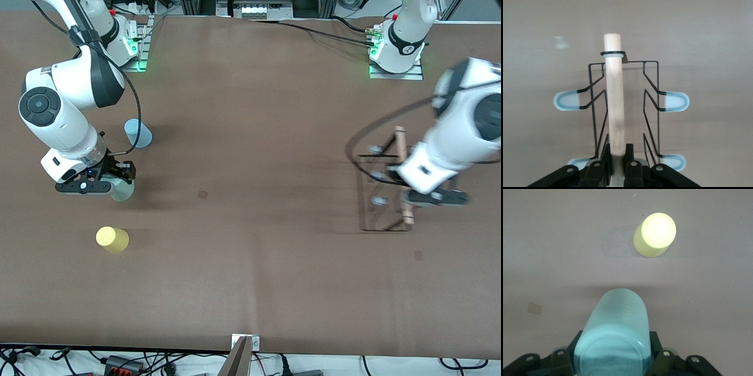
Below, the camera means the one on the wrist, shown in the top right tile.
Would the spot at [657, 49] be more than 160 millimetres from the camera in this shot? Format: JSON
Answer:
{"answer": true}
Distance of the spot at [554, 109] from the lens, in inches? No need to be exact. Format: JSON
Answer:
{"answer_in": 16}
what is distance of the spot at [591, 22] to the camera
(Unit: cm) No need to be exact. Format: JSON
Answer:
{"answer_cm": 37}
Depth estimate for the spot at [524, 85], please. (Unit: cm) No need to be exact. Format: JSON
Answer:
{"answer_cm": 40}
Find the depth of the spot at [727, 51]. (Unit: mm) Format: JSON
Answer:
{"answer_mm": 378}
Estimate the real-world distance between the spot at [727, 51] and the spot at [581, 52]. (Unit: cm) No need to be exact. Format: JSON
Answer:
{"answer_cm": 37}
